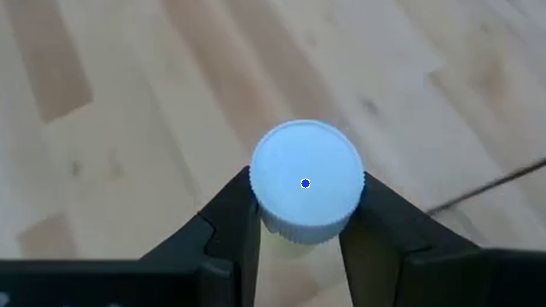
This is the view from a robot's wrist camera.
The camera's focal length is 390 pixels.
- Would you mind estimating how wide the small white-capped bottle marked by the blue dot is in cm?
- 2.5 cm
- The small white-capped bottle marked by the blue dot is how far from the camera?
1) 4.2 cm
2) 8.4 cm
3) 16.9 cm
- 2
